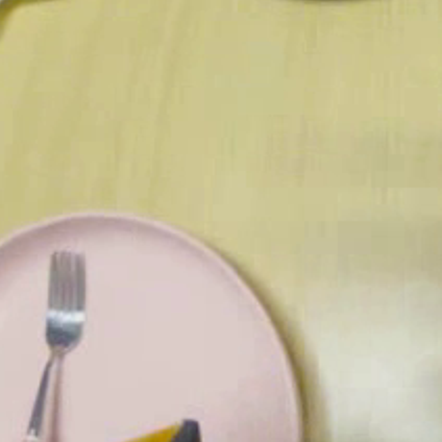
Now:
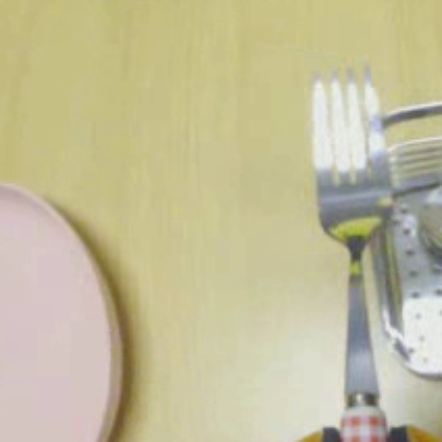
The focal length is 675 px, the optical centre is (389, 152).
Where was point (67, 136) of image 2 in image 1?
[234, 165]
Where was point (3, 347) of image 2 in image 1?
[140, 403]
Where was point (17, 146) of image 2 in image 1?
[168, 169]
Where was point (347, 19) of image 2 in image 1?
out of view
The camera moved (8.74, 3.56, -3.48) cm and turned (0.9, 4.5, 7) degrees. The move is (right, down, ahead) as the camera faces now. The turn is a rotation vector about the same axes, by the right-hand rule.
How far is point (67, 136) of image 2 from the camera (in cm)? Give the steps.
Same point in image 1: (234, 165)
Lens distortion: too large to triangulate
Depth ≈ 37.2 cm
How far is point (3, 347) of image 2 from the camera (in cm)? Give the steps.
Same point in image 1: (140, 403)
Lens distortion: too large to triangulate
Depth ≈ 30.9 cm
